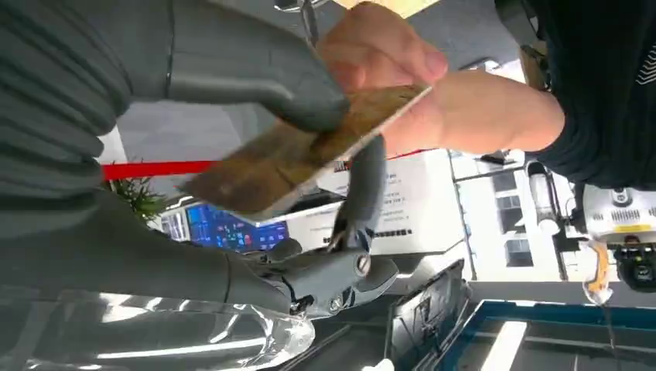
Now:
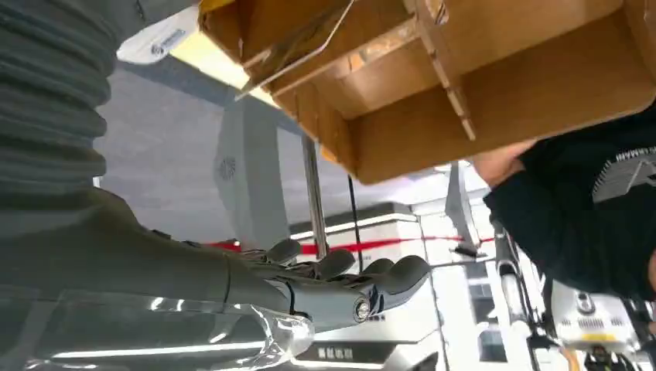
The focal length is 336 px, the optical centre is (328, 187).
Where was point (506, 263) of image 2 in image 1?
[535, 162]
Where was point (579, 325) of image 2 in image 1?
[612, 218]
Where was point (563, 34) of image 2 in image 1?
out of view
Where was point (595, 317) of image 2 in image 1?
[631, 208]
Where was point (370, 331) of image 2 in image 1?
[397, 245]
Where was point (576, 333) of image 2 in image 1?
[609, 226]
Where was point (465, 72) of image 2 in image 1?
out of view
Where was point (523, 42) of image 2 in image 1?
out of view
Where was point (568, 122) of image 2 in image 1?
out of view
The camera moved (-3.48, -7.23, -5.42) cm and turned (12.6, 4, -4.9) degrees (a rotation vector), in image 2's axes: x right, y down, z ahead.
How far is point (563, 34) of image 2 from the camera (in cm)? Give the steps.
Match in image 1: out of view, so can't triangulate
Depth by eye ≈ 21.6 cm
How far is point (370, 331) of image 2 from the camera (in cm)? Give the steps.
Match in image 1: (397, 245)
Lens distortion: small
With the camera's turn undone = (397, 245) rotated by (-12.6, -4, 4.9) degrees = (368, 329)
Disparity in x = 368 - 370 = -2 px, too small to triangulate
Depth by eye ≈ 565.9 cm
